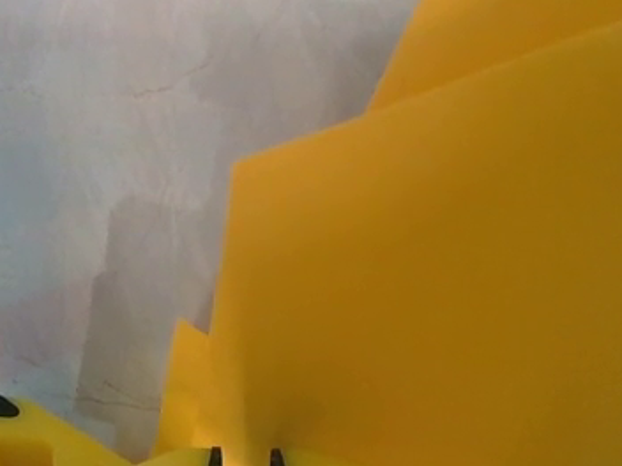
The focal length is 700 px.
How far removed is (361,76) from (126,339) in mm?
68

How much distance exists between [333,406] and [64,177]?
68 millimetres

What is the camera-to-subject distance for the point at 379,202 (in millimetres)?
74

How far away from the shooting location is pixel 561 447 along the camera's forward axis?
0.068 m

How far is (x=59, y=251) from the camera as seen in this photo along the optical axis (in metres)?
0.129

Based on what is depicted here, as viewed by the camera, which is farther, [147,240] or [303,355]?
[147,240]

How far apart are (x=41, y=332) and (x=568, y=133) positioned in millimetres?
115

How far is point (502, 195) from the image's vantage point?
65 mm

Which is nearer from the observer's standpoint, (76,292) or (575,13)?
(575,13)

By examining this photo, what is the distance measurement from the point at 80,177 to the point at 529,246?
0.266 feet

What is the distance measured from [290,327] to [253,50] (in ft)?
0.116

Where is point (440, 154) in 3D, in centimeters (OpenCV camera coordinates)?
(1.2, -0.8, 6.8)

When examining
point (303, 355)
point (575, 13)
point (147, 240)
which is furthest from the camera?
point (147, 240)

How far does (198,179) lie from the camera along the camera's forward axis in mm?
100

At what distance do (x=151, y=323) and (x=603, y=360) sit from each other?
7.4 cm

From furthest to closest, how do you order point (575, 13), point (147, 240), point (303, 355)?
1. point (147, 240)
2. point (303, 355)
3. point (575, 13)

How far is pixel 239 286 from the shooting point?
0.090 m

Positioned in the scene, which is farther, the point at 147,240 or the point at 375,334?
the point at 147,240

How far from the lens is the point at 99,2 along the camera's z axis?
10.4cm

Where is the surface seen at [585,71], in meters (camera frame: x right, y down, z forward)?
(0.023, -0.013, 0.060)

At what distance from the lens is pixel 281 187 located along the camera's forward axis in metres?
0.082

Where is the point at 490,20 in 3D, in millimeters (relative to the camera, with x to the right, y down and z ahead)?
(17, -21, 69)

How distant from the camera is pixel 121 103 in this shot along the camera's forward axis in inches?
4.21
